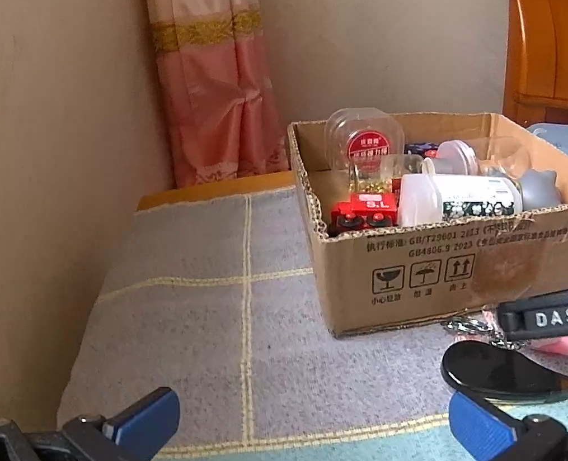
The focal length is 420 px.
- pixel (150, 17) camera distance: 0.729 meters
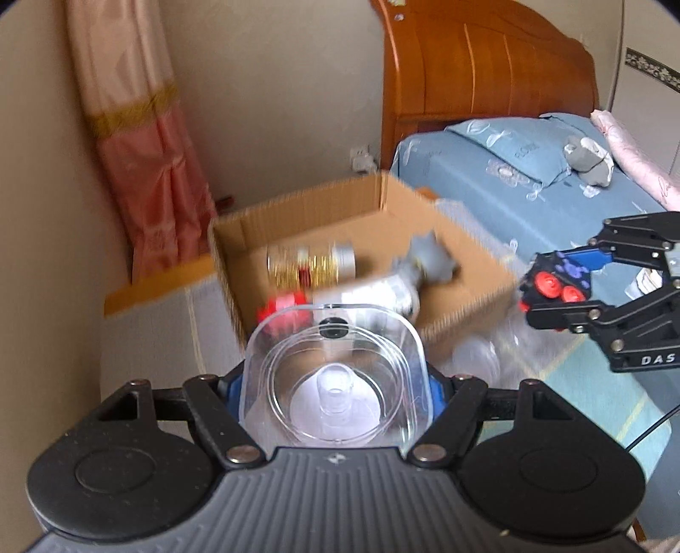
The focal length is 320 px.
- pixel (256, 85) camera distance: 0.855 meters
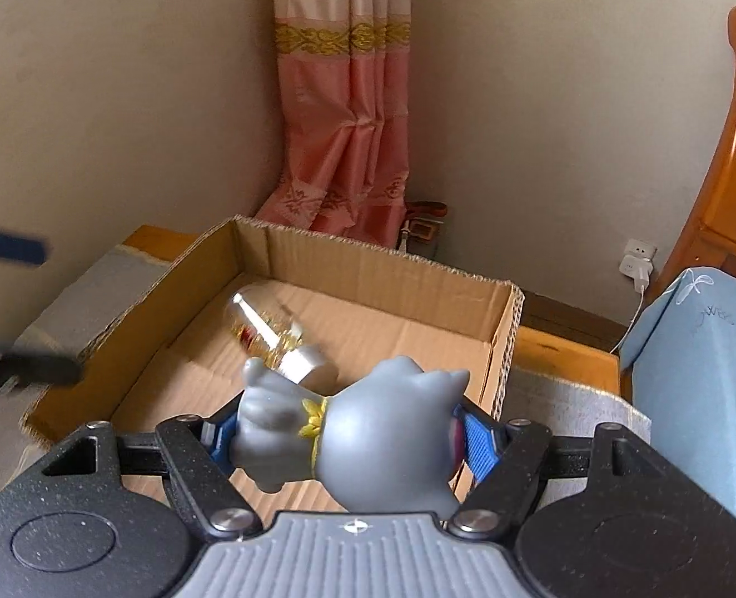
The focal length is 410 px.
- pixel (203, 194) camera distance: 0.652 meters
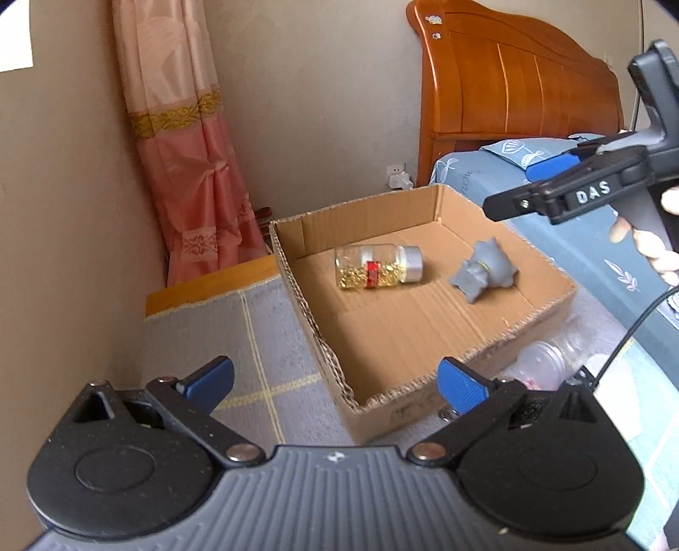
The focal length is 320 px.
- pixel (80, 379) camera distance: 0.241 meters
